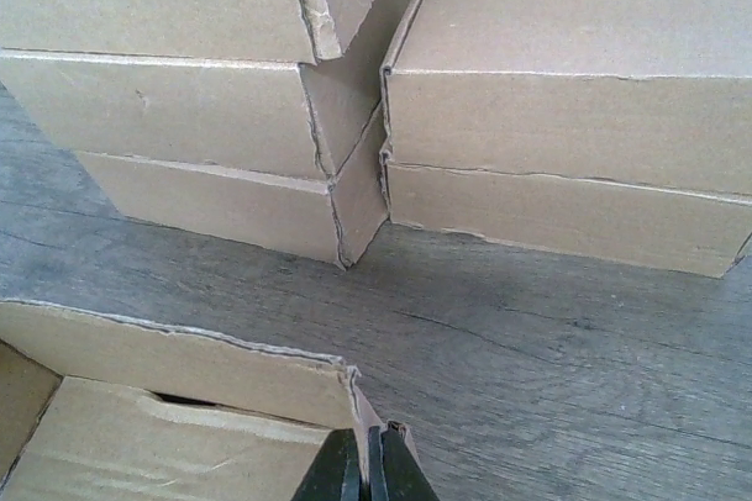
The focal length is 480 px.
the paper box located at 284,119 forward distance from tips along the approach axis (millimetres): 154
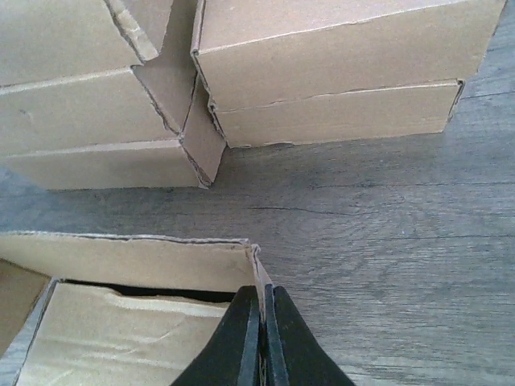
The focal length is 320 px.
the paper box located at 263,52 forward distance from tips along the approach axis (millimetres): 145
